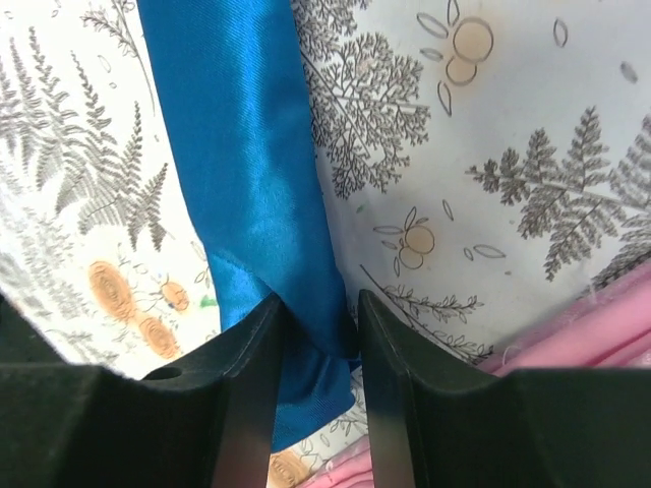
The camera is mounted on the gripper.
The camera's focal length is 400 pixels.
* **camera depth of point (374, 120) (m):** 0.126
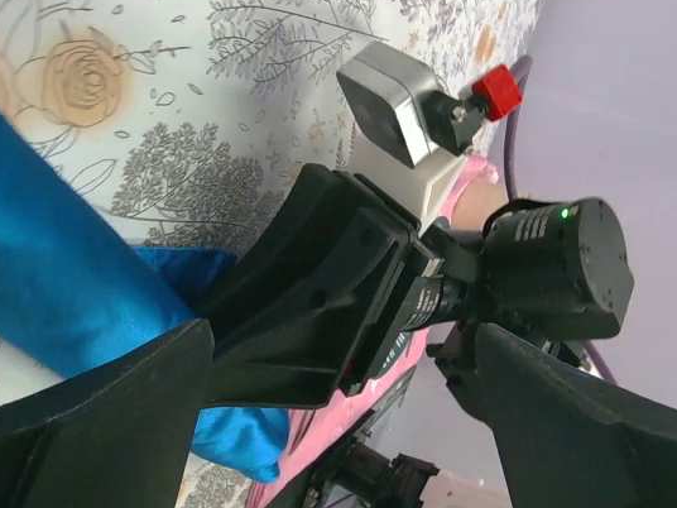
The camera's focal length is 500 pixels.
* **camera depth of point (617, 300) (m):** 0.238
